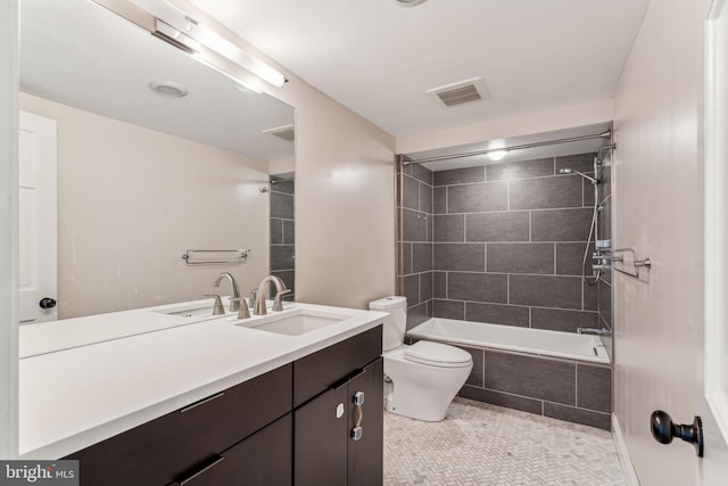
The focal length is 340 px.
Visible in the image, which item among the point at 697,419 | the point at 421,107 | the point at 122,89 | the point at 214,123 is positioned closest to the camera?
the point at 697,419

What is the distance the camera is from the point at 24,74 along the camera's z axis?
1.00 metres

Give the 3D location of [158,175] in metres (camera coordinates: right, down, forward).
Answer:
(-0.80, -0.26, 1.34)

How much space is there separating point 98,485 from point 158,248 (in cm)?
88

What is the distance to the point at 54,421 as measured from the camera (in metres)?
0.64

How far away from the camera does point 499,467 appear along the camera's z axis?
193cm

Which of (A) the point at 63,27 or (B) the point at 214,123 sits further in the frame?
(B) the point at 214,123

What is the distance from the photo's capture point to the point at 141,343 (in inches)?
44.8

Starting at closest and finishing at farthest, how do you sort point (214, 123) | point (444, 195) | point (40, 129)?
point (40, 129) → point (214, 123) → point (444, 195)

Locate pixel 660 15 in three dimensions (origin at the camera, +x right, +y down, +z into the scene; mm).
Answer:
(1101, -845, 1280)

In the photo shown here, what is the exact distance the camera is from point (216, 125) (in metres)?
1.60

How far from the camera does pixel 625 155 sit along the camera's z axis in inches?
73.3

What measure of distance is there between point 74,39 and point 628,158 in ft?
7.93

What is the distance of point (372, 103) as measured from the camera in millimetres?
2389

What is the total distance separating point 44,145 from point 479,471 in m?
2.38

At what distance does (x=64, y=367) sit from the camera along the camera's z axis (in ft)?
2.99

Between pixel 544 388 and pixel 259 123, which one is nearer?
pixel 259 123

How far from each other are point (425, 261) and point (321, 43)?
2439 millimetres

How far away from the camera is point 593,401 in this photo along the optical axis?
7.63 feet

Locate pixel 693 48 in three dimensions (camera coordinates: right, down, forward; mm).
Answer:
(895, -529, 937)

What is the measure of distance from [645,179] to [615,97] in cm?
109

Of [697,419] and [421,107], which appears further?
[421,107]

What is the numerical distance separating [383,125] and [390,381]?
2032mm
